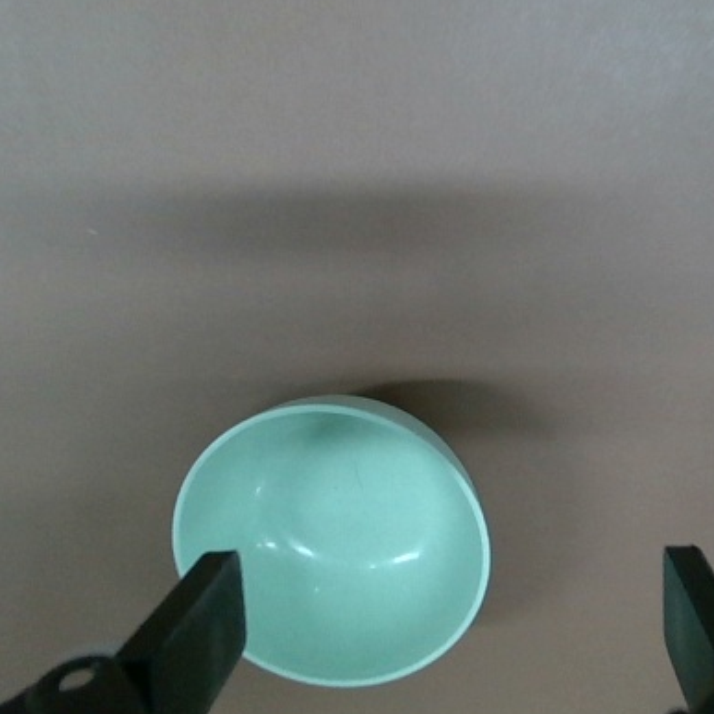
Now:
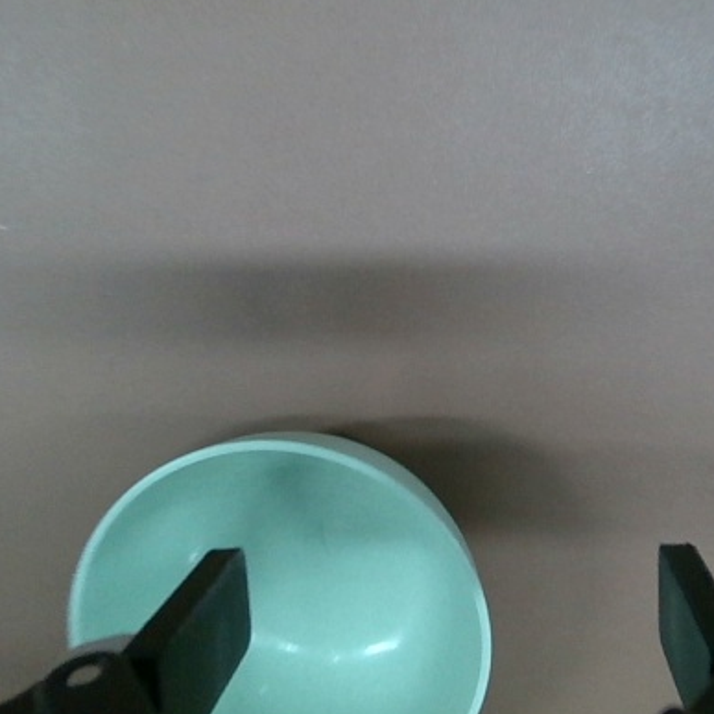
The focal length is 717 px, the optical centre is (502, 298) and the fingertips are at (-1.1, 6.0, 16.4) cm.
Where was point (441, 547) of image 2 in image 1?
[451, 482]
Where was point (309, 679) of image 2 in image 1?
[350, 582]
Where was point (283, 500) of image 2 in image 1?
[325, 445]
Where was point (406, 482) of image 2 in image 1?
[421, 433]
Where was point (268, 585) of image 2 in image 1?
[316, 511]
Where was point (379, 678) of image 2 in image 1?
[404, 580]
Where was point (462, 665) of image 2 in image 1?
[467, 573]
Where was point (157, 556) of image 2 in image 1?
[231, 492]
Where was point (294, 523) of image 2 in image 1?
[334, 461]
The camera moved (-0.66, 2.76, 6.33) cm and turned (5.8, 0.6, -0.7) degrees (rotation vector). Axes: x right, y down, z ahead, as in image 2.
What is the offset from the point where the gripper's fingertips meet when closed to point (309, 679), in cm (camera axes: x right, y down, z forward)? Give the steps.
Match in image 1: (350, 582)
Lens distortion: small
With the camera's turn undone = (350, 582) rotated by (-5.8, -0.6, 0.7) degrees = (331, 669)
Disparity in x = 331 − 309 = 22 px
Pixels from centre = 331 − 502 = -171 px
Depth = (focal length × move right − pixels from centre × move ahead) / disparity = (717 × (-0.66) − (-171) × 6.33) / 22 = (-473.22 − (-1082.43)) / 22 = 609.21 / 22 = 27.7 cm
Right of the camera ≈ -7.5 cm
Down from the camera ≈ 15.0 cm
Offset = (right, down, depth) − fingertips = (-7.5, 15.0, 27.7) − (-1.1, 6.0, 16.4) = (-6.4, 9.0, 11.3) cm
Would the fingertips close on that exact spot? no
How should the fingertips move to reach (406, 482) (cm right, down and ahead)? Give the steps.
Match in image 1: (421, 433)
Lens distortion: small
With the camera's turn undone = (421, 433) rotated by (-5.8, -0.6, 0.7) degrees = (409, 509)
Disparity in y = 509 − 482 = 27 px
Pixels from centre = 509 − 298 = 211 px
Depth = (focal length × move down − pixels from centre × move ahead) / disparity = (717 × 2.76 − 211 × 6.33) / 27 = (1978.92 − 1335.63) / 27 = 643.29 / 27 = 23.8 cm
Right of the camera = (x − centre x) × depth / focal length = (406 − 502) × 23.8 / 717 = -3.2 cm
Down from the camera = (y − centre y) × depth / focal length = (482 − 298) × 23.8 / 717 = 6.1 cm
Offset = (right, down, depth) − fingertips = (-3.2, 6.1, 23.8) − (-1.1, 6.0, 16.4) = (-2.1, 0.1, 7.4) cm
Would the fingertips close on that exact spot? no
